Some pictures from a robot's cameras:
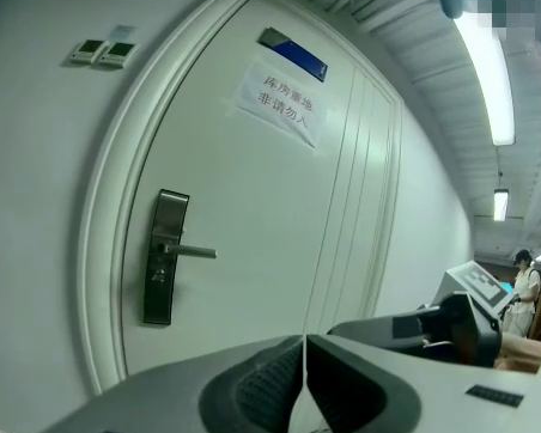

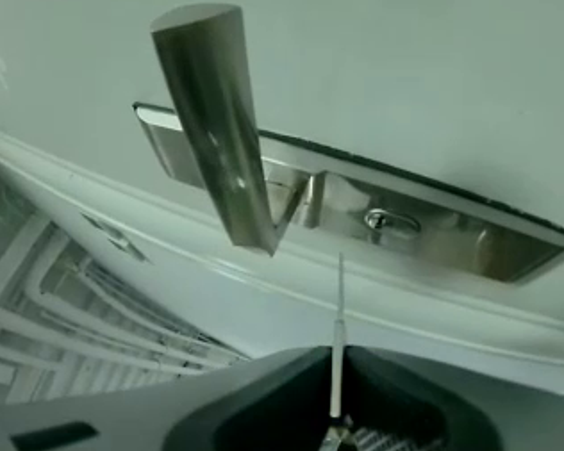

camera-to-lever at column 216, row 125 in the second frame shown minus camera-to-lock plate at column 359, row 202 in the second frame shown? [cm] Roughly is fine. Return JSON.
{"value_cm": -4}
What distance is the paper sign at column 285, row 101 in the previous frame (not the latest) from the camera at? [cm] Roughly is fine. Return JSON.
{"value_cm": 55}
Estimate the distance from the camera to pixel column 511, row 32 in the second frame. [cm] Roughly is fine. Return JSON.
{"value_cm": 6}
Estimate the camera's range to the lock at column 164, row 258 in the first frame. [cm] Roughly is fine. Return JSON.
{"value_cm": 39}
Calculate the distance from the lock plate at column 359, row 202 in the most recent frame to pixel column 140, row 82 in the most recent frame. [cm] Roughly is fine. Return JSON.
{"value_cm": 16}
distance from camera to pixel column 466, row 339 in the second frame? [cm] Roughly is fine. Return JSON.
{"value_cm": 25}
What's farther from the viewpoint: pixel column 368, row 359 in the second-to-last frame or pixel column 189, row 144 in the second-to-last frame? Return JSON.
{"value": "pixel column 189, row 144 in the second-to-last frame"}
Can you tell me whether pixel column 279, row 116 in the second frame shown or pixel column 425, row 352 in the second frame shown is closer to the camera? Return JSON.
{"value": "pixel column 279, row 116 in the second frame shown"}
